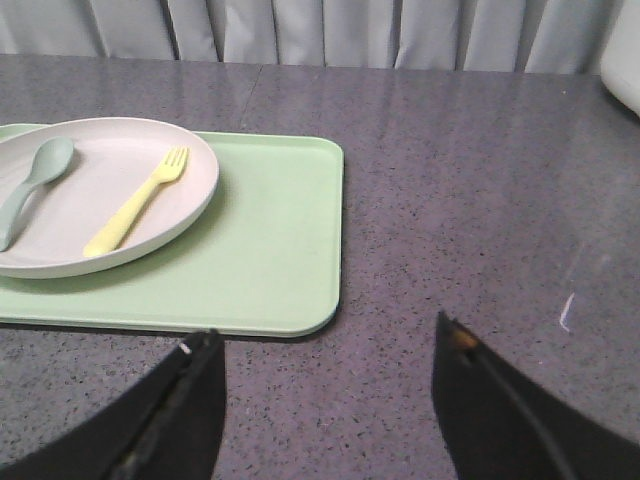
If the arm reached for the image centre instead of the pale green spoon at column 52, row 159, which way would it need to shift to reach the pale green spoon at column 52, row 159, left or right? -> left
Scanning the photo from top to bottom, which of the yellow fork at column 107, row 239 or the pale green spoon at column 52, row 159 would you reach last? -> the yellow fork
